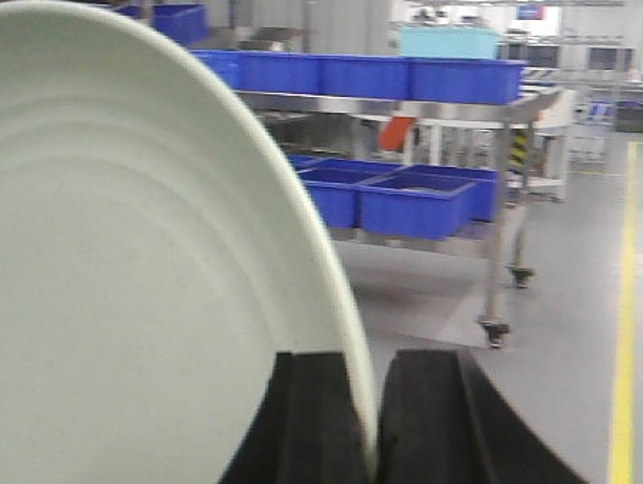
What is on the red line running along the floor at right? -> That floor line is yellow, not red.
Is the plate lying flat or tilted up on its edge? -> The plate is tilted up on its edge.
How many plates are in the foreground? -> There is one plate in the foreground.
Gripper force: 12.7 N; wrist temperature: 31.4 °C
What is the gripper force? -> 12.7 N
How much distance separates the camera from pixel (228, 383)? -> Approximately 6.3 inches
How far does the camera sit from the spot at pixel (90, 303)? -> Approximately 7.2 inches
